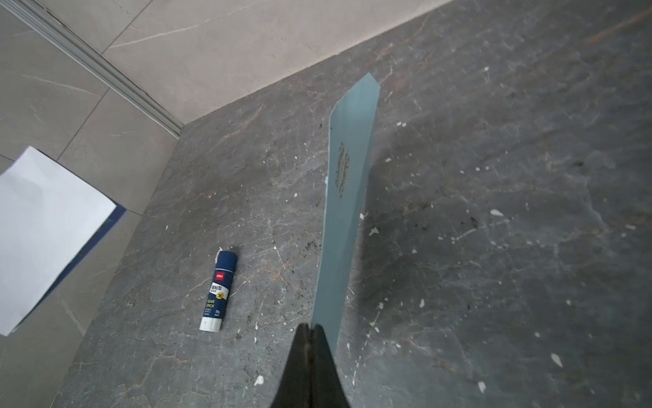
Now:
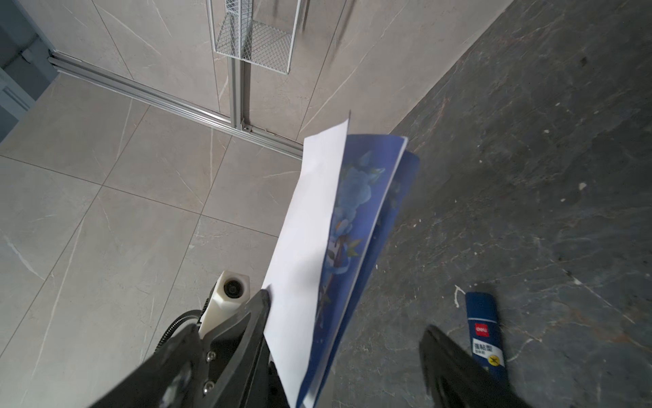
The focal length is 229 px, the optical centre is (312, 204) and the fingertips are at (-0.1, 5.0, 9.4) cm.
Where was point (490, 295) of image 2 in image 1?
[235, 254]
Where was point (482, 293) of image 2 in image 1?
[229, 251]
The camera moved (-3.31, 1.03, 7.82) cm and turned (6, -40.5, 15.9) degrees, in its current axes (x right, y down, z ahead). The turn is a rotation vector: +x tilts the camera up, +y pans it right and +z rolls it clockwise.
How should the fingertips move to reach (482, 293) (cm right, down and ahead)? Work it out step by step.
Match in image 1: (229, 251)
Lens distortion: small
Corrected for the turn = (229, 251) rotated by (-6, 40.5, -15.9) degrees = (417, 277)
Parallax in x = 417 − 482 = -65 px
Pixels from centre = 417 − 312 = 105 px
Depth = (focal length × move right − pixels from centre × move ahead) / parallax = (229 × (-3.31) − 105 × 7.82) / (-65) = (-757.99 − 821.1) / (-65) = -1579.09 / (-65) = 24.3 cm
Right of the camera ≈ 18.2 cm
Down from the camera ≈ 8.9 cm
Offset = (right, down, depth) − fingertips = (18.2, 8.9, 24.3) − (-0.1, 5.0, 9.4) = (18.3, 3.9, 14.9) cm
Between the fingers? no
